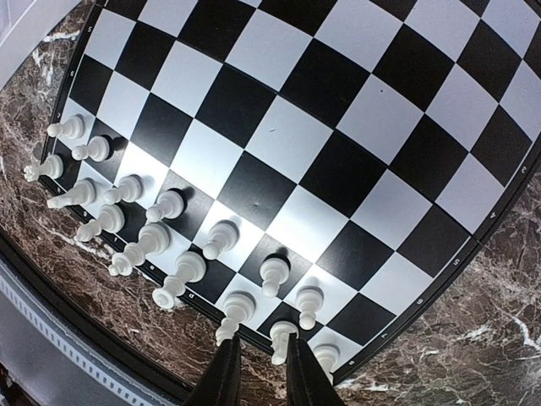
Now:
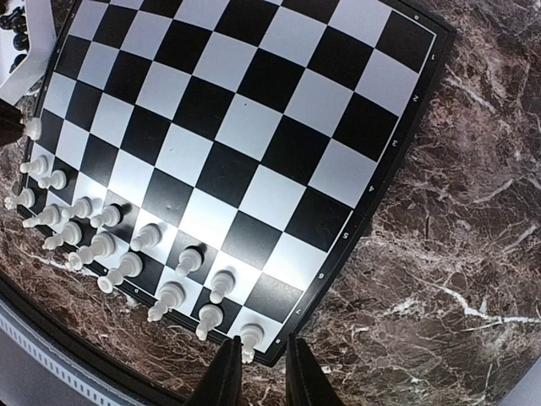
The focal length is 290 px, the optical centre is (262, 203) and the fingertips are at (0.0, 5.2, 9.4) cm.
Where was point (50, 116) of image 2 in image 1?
[94, 65]
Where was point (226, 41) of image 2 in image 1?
[364, 4]
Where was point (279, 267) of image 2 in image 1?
[378, 288]
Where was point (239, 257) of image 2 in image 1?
[336, 274]
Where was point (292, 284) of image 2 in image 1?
[387, 307]
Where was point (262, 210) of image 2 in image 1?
[378, 223]
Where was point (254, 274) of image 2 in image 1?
[348, 294]
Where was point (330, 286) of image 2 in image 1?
[423, 311]
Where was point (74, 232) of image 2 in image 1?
[116, 217]
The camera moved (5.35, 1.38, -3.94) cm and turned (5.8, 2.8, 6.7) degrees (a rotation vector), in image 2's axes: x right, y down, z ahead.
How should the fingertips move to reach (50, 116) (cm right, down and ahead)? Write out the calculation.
Same point in image 1: (94, 65)
Lens distortion: too large to triangulate
Estimated depth ≈ 18.7 cm
Right of the camera ≈ -17.4 cm
Down from the camera ≈ -7.2 cm
Offset = (right, down, depth) - fingertips = (-17.4, -7.2, 18.7) - (0.0, 5.2, 9.4) = (-17.4, -12.4, 9.3) cm
If I closed now, would that point be between the fingertips? no
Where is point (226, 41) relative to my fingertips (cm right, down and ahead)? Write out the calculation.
Same point in image 1: (364, 4)
Lens distortion: too large to triangulate
Estimated depth ≈ 15.9 cm
Right of the camera ≈ -2.3 cm
Down from the camera ≈ -10.0 cm
Offset = (right, down, depth) - fingertips = (-2.3, -10.0, 15.9) - (0.0, 5.2, 9.4) = (-2.3, -15.2, 6.5) cm
If I closed now, would that point be between the fingertips? no
